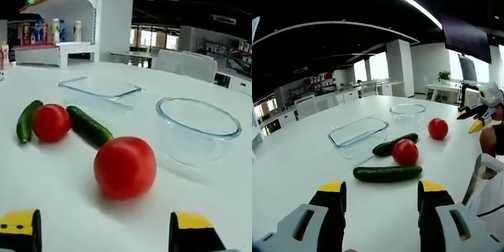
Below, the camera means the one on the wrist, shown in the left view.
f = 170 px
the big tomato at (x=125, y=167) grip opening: 68 millimeters
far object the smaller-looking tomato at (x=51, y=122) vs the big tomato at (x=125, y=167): the smaller-looking tomato
